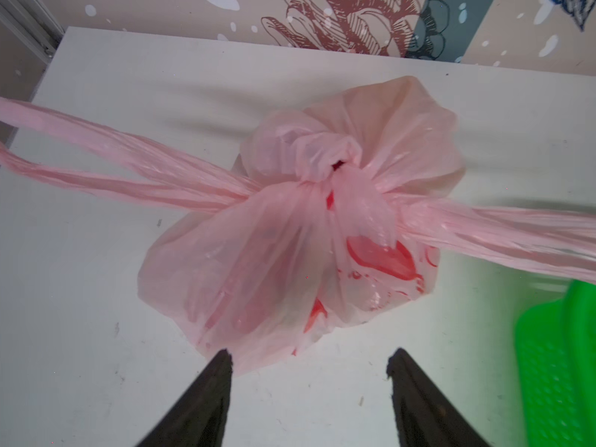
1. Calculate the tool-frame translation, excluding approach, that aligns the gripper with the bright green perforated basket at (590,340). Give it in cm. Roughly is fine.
right: 20 centimeters, then down: 6 centimeters
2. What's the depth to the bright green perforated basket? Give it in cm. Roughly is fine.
17 centimeters
